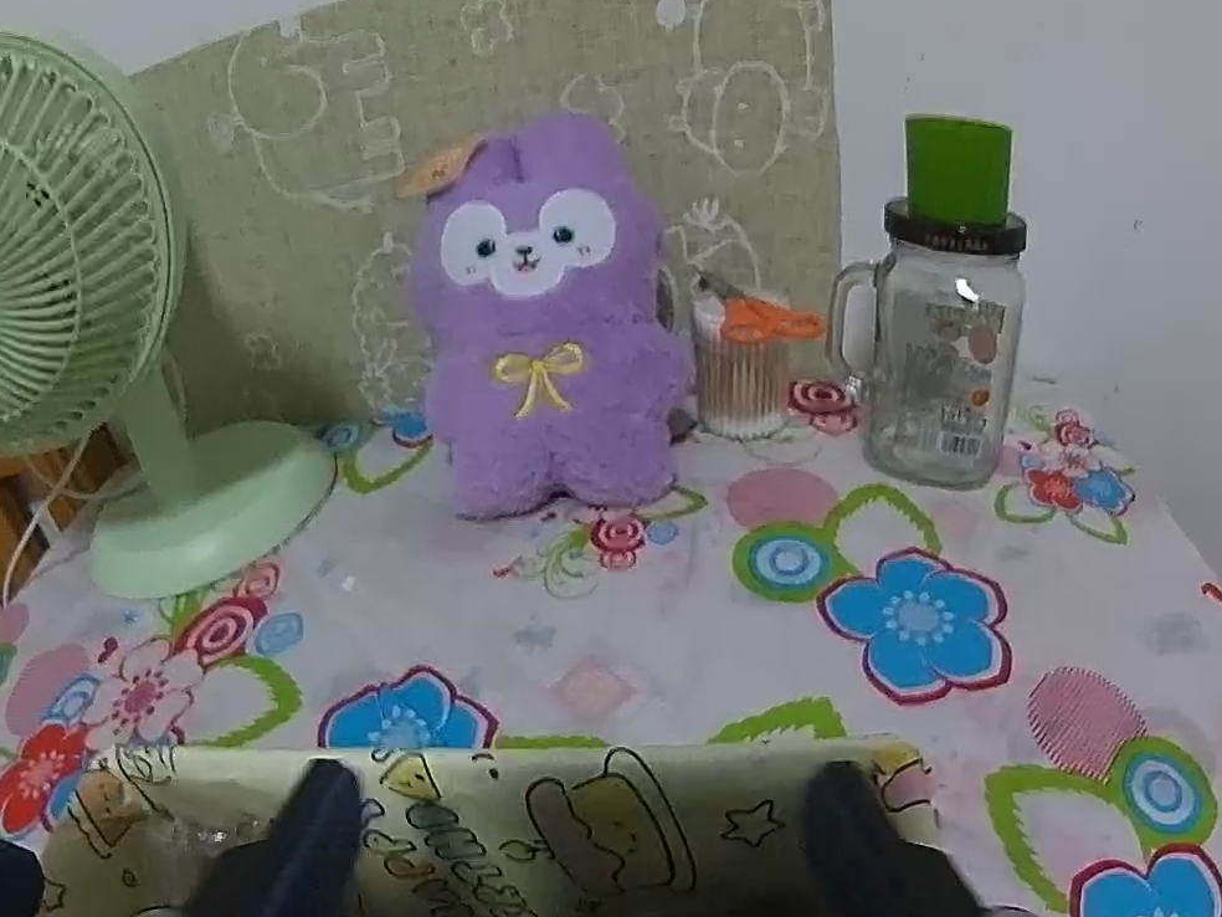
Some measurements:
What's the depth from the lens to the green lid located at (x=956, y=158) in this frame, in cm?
approximately 27.4 centimetres

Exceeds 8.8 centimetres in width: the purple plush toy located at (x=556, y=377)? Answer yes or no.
yes

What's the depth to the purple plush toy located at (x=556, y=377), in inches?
approximately 14.0 inches

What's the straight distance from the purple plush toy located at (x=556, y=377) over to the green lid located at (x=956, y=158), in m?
approximately 0.217 metres

